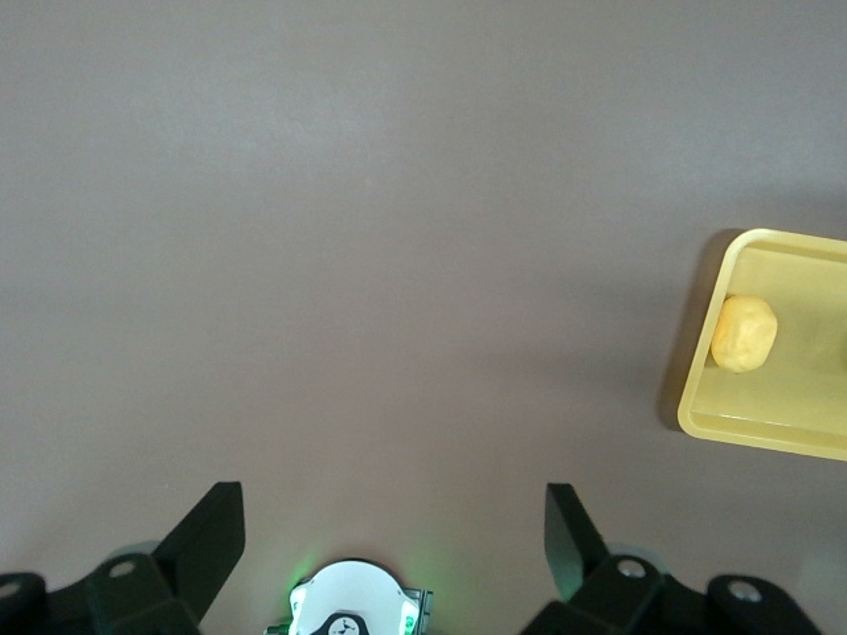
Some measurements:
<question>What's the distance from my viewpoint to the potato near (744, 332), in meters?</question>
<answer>Around 0.587 meters</answer>
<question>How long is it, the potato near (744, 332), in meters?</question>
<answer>Around 0.093 meters</answer>
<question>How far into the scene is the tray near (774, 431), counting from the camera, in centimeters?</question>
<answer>Around 64.8 centimeters</answer>
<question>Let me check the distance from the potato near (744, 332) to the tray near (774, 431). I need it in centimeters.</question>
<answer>Around 16.1 centimeters</answer>
